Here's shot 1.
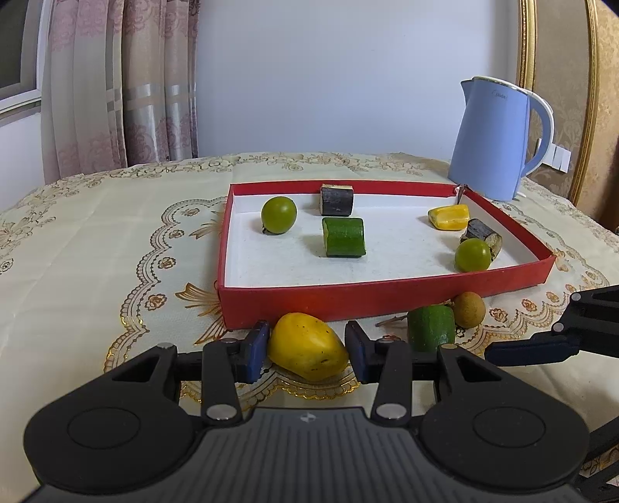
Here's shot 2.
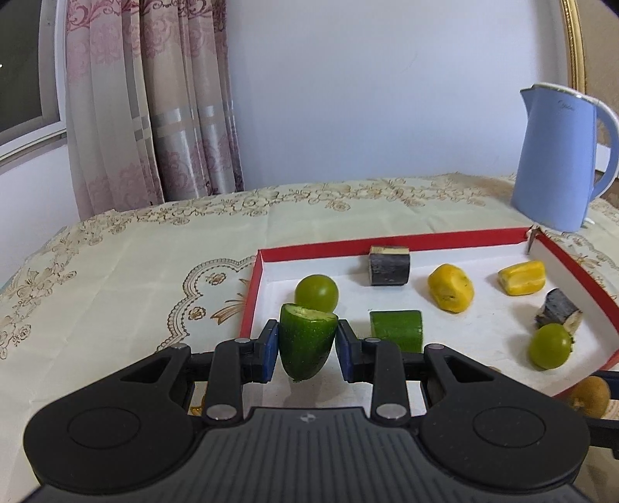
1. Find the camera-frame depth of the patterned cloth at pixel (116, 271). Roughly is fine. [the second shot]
roughly 304 mm
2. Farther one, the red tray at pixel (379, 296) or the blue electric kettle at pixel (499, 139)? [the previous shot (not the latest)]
the blue electric kettle
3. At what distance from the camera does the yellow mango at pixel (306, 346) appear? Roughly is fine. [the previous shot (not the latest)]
roughly 134 mm
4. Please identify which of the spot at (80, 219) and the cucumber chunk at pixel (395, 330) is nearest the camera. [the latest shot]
the cucumber chunk at pixel (395, 330)
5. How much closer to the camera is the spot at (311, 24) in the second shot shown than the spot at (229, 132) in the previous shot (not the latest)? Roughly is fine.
321 mm
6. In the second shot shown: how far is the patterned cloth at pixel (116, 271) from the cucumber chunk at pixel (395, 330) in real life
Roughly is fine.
roughly 323 mm
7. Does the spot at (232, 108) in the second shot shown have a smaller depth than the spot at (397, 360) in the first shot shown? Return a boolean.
false
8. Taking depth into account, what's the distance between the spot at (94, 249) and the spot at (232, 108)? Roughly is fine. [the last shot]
roughly 927 mm
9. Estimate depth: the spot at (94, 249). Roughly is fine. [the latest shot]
roughly 354 mm
